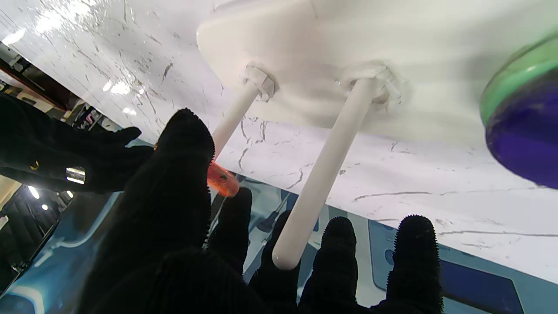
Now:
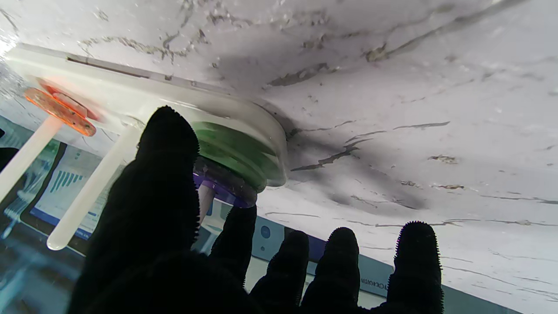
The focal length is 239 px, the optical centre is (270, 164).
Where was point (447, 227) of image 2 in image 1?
out of view
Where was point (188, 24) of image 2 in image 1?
out of view
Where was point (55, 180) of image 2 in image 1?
hidden
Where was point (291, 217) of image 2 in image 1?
[514, 240]
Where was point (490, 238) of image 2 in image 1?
out of view
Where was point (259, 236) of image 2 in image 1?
[383, 261]
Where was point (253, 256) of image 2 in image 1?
[377, 287]
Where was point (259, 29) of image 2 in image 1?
out of view
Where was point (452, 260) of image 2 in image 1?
out of view
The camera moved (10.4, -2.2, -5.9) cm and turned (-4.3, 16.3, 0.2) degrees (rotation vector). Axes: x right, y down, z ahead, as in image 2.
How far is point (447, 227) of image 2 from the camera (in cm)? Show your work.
Match in image 1: out of view, so can't triangulate
Depth ≈ 14.2 cm
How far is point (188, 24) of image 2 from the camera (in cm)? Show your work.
Match in image 1: out of view, so can't triangulate
Depth ≈ 8.2 cm
